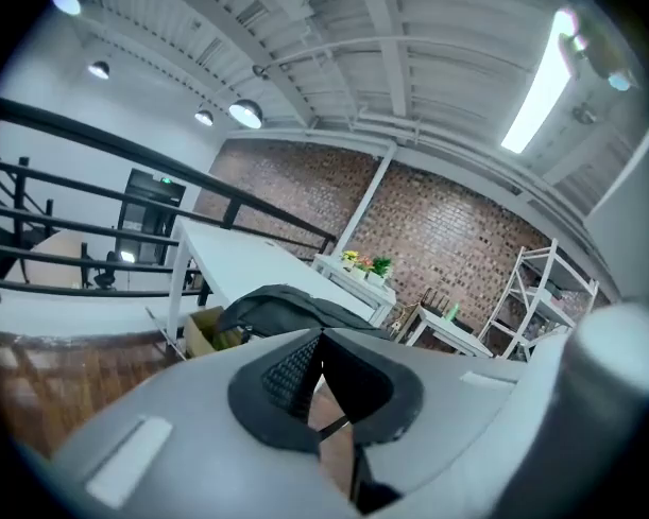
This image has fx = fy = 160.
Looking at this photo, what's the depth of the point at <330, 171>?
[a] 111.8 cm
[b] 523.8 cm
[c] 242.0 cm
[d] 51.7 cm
c
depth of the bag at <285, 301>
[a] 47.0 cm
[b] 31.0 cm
b
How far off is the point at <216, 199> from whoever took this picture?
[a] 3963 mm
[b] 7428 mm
a
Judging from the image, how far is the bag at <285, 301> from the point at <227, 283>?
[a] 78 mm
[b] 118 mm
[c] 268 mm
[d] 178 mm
d
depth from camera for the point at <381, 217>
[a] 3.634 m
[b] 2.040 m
b
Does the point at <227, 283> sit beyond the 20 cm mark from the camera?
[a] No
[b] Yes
b
